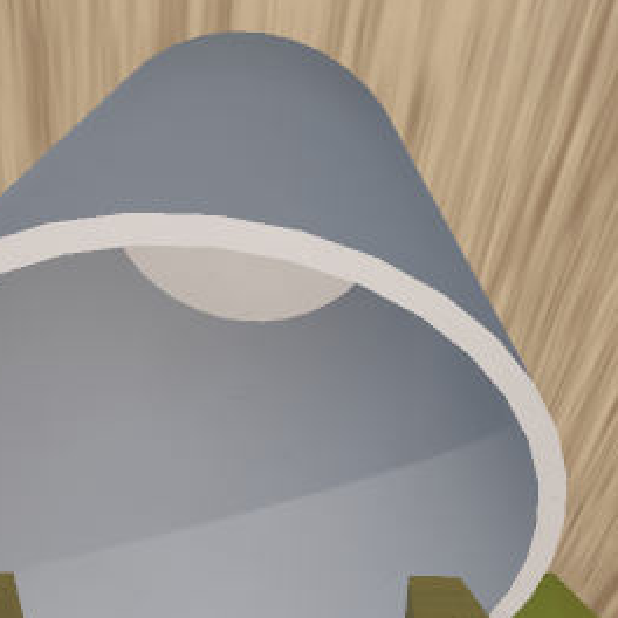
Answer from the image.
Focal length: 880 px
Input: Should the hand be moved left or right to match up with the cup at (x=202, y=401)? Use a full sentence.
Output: The side of the gripper that the cup at (x=202, y=401) is on is the left.
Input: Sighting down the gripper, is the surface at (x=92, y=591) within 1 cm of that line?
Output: Nope.
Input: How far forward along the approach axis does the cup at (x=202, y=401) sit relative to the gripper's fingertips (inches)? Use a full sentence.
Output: The forward distance from the fingertips along the approach axis to the cup at (x=202, y=401) is 2.7 in.
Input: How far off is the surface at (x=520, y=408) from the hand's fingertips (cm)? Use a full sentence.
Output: The distance separating the surface at (x=520, y=408) from the fingertips is 3.6 cm.
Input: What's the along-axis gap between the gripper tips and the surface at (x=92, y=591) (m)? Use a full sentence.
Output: The remaining forward travel before the fingers are even with the surface at (x=92, y=591) is 0.028 m.
